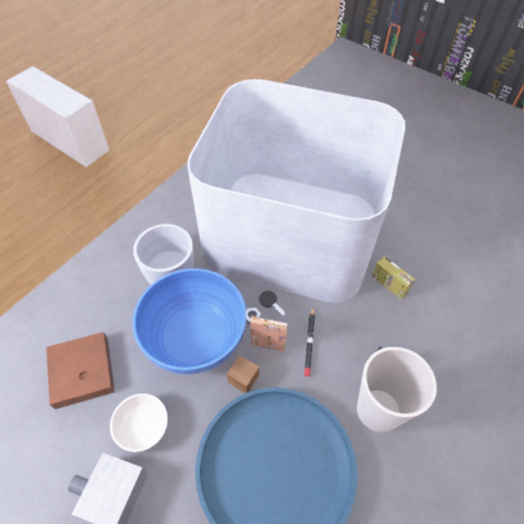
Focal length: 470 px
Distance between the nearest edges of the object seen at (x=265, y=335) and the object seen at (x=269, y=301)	1.6 inches
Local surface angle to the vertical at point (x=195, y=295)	40°
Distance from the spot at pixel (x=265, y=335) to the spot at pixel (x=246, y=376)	2.1 inches
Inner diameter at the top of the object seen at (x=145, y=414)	2.4 inches
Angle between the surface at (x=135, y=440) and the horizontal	0°
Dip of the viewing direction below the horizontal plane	56°
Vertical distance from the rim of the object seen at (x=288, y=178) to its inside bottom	6.9 inches
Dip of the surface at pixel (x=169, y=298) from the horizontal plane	56°
